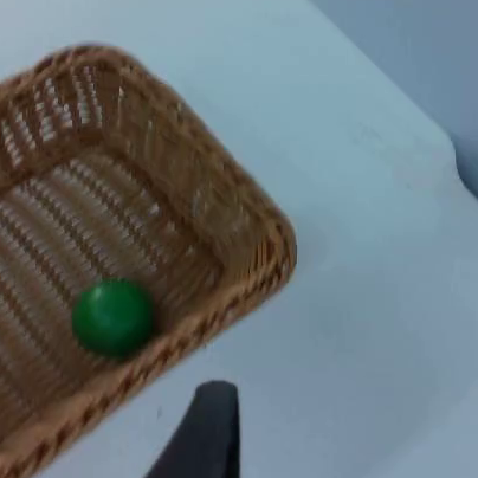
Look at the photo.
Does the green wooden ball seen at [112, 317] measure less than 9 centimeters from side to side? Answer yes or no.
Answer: Yes.
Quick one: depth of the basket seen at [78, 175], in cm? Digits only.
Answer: 61.3
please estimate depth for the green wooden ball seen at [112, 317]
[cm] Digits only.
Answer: 51.1
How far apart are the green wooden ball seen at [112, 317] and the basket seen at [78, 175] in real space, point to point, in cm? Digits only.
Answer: 15.7
